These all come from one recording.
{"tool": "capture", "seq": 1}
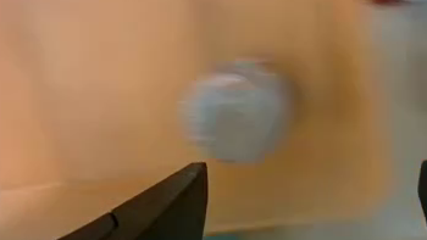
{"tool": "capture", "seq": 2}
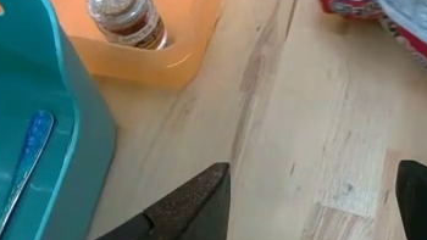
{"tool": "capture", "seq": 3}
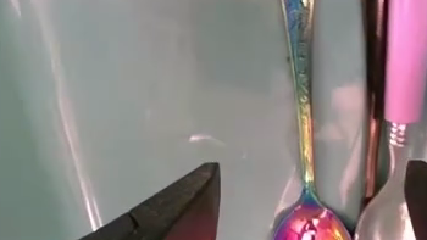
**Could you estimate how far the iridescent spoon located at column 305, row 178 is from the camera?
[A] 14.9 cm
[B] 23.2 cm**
[A]

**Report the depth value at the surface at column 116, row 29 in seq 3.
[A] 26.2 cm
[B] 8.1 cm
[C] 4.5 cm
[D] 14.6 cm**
[D]

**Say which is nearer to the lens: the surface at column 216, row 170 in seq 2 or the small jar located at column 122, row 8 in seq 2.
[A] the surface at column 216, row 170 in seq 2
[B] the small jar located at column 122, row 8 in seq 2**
[A]

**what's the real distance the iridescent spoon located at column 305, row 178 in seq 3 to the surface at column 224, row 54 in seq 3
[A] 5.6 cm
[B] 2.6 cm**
[A]

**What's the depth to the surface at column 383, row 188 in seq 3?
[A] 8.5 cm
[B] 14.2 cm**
[B]

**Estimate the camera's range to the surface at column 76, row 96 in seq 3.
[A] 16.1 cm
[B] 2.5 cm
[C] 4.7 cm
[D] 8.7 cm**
[A]

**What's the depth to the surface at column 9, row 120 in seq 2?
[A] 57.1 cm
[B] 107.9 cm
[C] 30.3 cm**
[C]

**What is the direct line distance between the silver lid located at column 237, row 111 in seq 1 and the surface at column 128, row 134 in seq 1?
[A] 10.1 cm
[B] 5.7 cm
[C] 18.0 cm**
[A]

